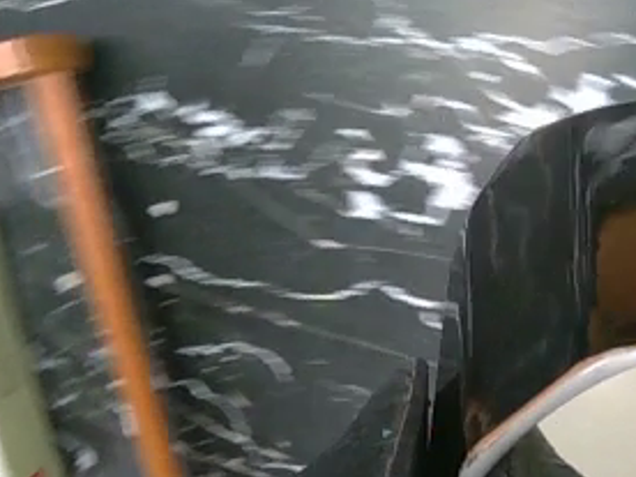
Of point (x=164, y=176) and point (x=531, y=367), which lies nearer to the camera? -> Point (x=531, y=367)
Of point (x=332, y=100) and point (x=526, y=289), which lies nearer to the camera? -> Point (x=526, y=289)
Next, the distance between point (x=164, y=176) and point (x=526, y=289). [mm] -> About 227 millimetres
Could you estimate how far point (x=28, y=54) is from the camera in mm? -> About 295 millimetres
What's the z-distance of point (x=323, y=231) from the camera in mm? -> About 316 millimetres
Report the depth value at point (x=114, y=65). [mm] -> About 326 millimetres
